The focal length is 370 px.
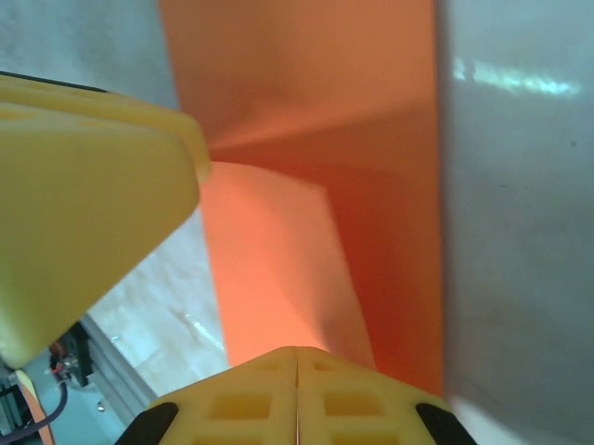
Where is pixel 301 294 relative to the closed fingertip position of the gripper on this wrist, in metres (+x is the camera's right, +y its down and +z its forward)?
(0.001, -0.014, 0.022)

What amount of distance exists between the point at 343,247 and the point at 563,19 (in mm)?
64

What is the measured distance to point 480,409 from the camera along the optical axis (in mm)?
85

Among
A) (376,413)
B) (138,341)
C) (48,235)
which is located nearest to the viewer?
(48,235)

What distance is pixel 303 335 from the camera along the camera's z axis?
0.393ft

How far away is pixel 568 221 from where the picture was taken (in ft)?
0.211

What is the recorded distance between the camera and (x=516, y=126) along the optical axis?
6.6cm

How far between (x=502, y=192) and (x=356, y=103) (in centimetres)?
3.7

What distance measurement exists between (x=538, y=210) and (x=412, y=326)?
41 mm

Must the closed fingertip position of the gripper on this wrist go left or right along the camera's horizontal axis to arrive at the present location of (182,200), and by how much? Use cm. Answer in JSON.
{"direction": "left", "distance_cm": 2.2}

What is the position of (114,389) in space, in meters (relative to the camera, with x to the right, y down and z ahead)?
(-0.150, 0.134, 0.296)

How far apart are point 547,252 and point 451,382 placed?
0.131ft

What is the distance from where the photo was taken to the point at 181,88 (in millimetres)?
129

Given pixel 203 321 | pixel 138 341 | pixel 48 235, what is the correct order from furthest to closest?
pixel 138 341 → pixel 203 321 → pixel 48 235

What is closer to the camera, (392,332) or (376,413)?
(376,413)

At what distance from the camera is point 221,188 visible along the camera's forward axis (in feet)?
0.422

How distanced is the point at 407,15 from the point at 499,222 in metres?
0.046

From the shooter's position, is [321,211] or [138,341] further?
[138,341]

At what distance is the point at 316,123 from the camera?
9.5 cm

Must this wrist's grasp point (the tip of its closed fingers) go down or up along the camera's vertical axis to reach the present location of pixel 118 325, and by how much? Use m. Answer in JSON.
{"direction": "down", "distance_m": 0.032}

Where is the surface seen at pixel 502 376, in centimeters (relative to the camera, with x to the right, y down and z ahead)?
(4.5, 3.3, 7.9)

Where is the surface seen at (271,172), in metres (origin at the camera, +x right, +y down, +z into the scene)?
(-0.008, -0.016, 0.110)

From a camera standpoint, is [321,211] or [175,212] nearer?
[175,212]

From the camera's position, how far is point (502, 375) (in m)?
0.079

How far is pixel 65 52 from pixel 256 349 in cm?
17.7

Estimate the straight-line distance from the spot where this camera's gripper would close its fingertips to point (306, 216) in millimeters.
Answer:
40

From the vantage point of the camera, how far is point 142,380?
0.796ft
